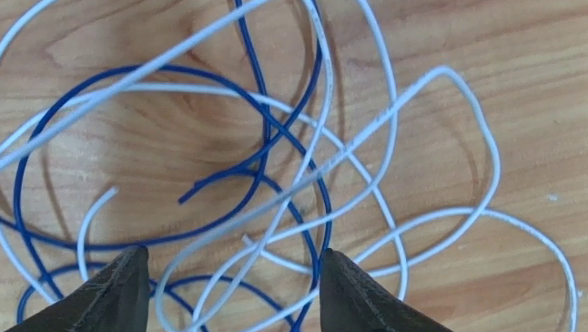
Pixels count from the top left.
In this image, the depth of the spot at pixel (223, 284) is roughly 19 cm.
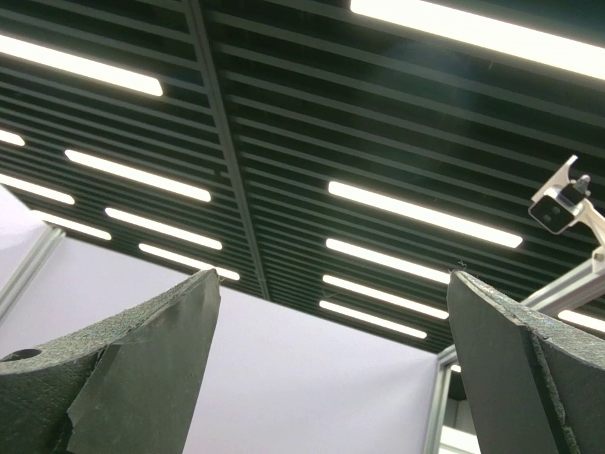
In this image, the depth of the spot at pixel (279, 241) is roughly 349 cm.
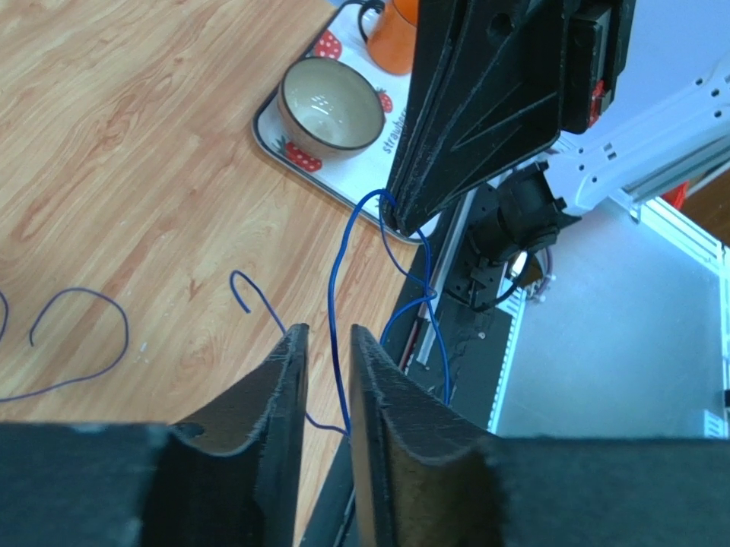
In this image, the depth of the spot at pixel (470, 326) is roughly 62 cm.
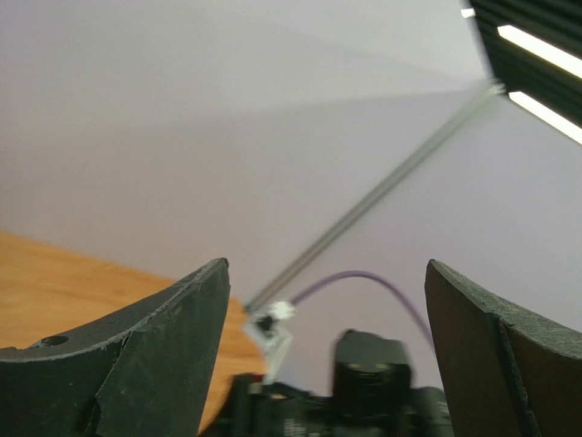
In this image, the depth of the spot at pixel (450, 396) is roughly 11 cm.
